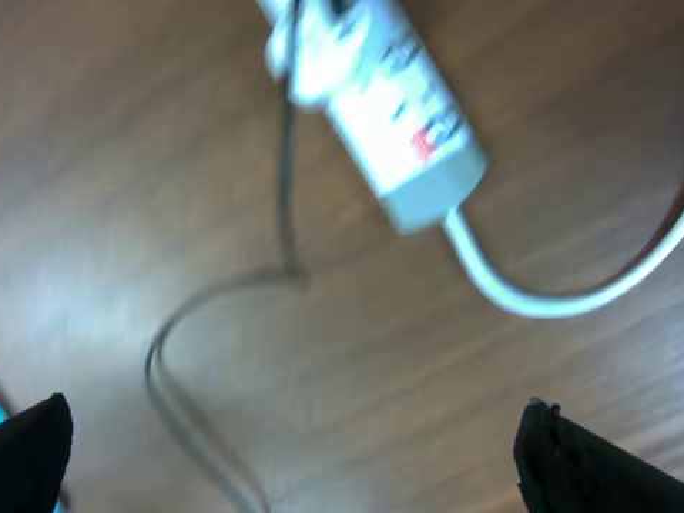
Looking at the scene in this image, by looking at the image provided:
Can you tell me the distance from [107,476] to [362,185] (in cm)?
32.1

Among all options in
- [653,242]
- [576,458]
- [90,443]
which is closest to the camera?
[576,458]

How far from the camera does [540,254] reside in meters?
0.328

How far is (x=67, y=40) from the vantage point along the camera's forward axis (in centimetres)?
33.4

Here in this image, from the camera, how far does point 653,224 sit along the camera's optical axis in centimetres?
32.1

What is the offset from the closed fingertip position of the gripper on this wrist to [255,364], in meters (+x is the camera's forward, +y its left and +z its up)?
(0.257, 0.057, -0.048)

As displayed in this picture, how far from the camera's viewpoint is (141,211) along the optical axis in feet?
1.131

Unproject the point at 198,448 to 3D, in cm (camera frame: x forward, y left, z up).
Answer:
(36.3, 11.6, -15.5)

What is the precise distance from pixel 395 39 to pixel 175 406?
315 millimetres

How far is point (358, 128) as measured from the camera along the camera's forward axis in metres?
0.303

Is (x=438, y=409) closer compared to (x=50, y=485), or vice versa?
(x=50, y=485)

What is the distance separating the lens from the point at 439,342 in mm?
339

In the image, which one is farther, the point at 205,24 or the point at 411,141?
the point at 205,24

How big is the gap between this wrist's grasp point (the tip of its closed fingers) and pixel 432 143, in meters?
0.242

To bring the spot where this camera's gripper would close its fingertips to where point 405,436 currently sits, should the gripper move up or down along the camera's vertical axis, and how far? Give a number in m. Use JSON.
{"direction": "down", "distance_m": 0.099}

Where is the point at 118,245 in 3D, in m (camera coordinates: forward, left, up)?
(0.349, 0.176, 0.008)

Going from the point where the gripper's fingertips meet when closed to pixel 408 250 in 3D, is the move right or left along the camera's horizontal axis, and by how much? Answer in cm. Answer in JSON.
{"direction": "right", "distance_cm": 5.6}

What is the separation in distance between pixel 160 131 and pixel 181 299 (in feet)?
0.426

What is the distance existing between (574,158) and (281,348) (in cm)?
24.2

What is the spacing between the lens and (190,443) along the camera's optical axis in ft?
1.190

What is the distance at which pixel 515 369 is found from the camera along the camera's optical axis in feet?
1.109

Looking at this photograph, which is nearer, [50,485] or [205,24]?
[50,485]

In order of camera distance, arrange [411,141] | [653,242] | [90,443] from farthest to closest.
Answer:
[90,443] > [653,242] > [411,141]

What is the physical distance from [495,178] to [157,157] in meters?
0.245

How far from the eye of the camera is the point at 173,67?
33.1cm

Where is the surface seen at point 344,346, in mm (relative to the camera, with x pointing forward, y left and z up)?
(345, -1, -67)
